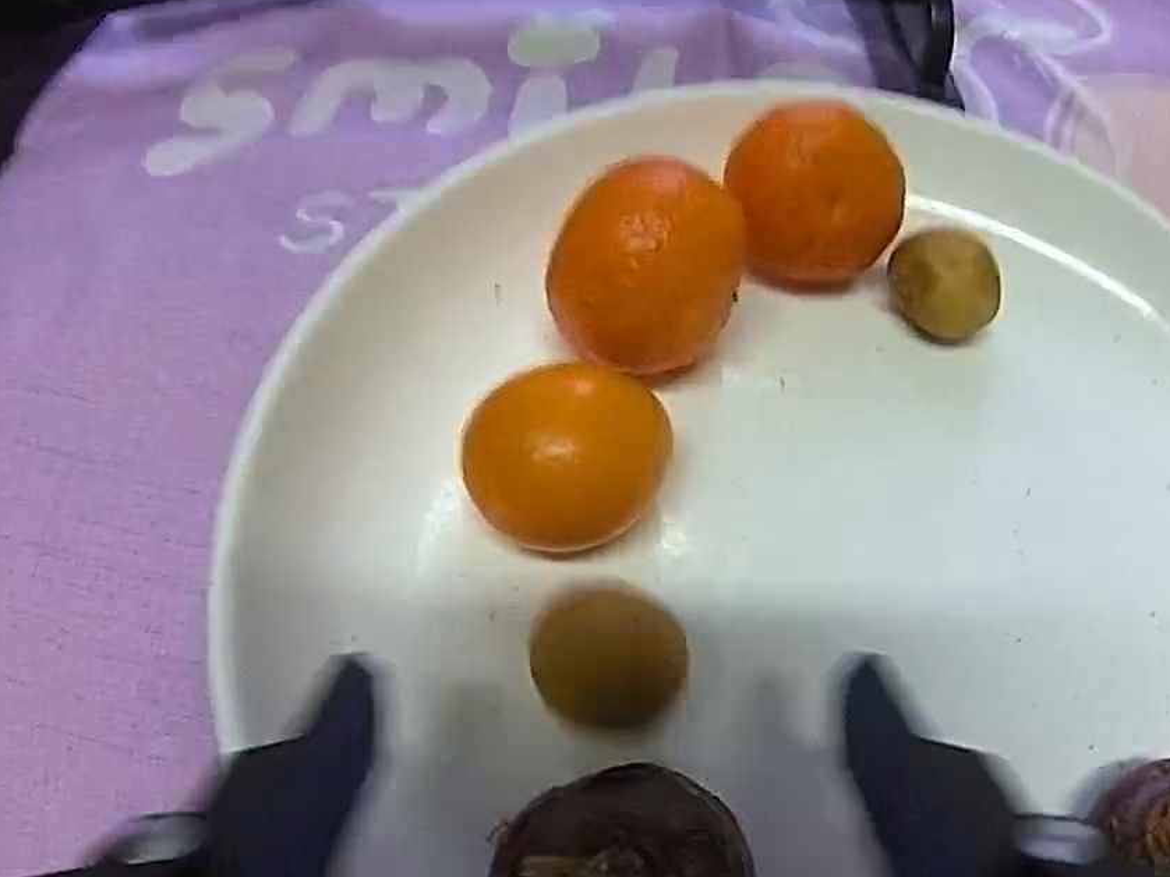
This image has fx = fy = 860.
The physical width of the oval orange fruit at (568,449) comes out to 36 mm.
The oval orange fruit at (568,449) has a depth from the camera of 147 mm.
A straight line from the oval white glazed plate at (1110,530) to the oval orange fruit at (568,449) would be 127 mm long.
